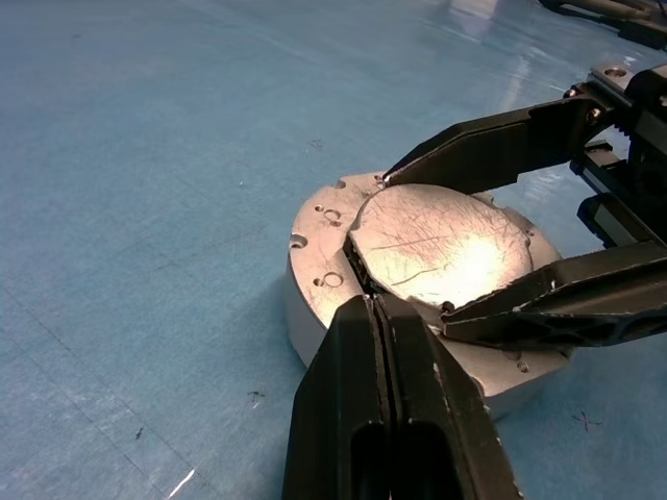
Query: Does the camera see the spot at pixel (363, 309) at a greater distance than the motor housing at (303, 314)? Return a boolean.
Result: False
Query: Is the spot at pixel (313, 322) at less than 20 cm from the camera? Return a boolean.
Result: True
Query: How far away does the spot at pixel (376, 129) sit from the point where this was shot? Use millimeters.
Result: The camera is 274 mm from the spot at pixel (376, 129).
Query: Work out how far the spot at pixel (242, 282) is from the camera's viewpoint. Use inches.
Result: 6.1 in, roughly.
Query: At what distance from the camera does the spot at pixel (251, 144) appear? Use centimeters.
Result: 22.8 cm.
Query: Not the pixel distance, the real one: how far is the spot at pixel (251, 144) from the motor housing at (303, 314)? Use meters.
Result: I'd say 0.143 m.
